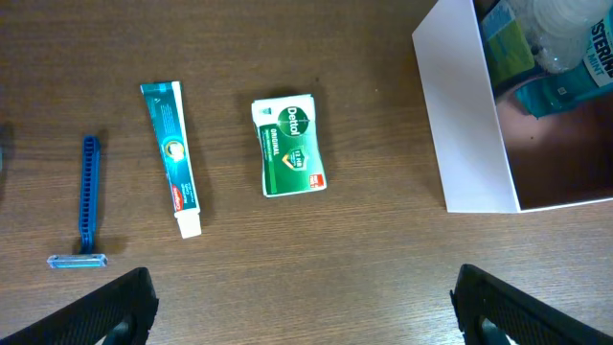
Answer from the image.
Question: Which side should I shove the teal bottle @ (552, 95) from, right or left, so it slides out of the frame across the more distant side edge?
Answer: right

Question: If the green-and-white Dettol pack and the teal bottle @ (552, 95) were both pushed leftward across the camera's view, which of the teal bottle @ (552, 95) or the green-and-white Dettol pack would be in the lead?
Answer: the green-and-white Dettol pack

